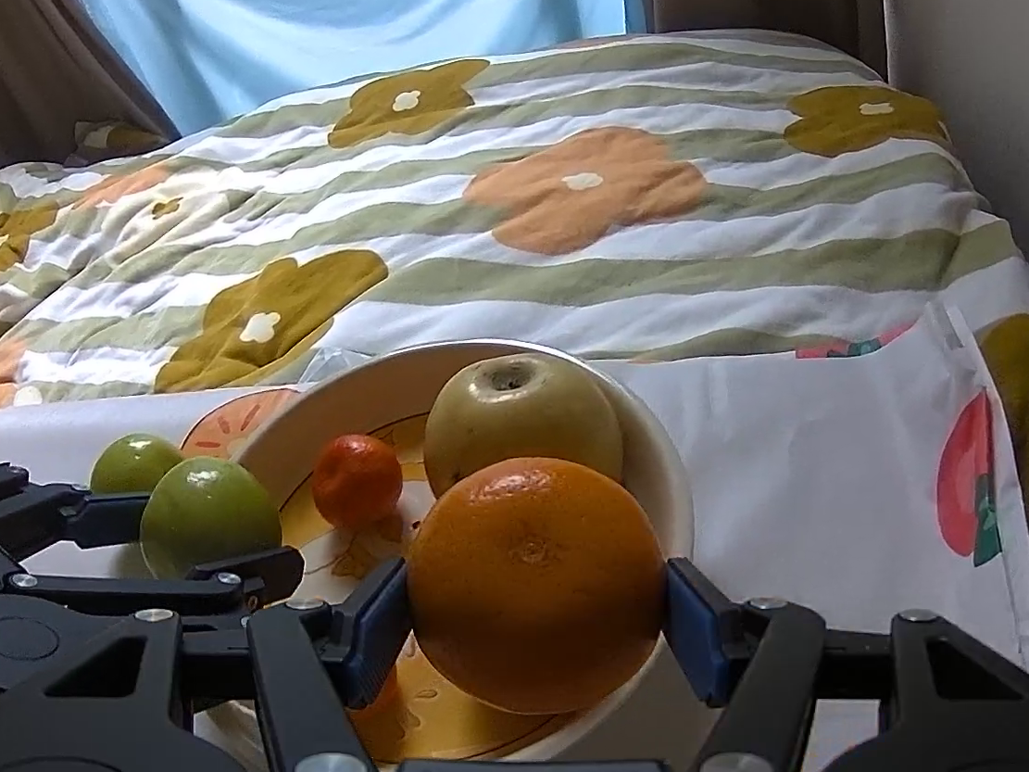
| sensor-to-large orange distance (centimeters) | 11.8 |
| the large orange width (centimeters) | 4.7 |
